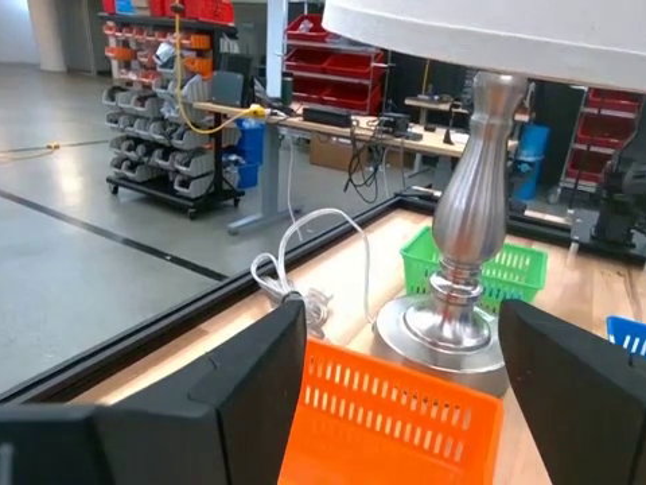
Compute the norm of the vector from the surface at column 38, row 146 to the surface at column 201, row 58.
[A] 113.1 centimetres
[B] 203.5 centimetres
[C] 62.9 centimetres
B
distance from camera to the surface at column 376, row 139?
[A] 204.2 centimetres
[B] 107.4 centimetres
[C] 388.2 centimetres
A
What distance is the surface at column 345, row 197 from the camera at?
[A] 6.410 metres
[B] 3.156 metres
B
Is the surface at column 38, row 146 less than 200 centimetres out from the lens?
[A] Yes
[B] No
B
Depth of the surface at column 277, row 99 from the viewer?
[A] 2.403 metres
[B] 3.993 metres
A
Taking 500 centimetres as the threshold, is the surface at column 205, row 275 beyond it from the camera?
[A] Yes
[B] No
B
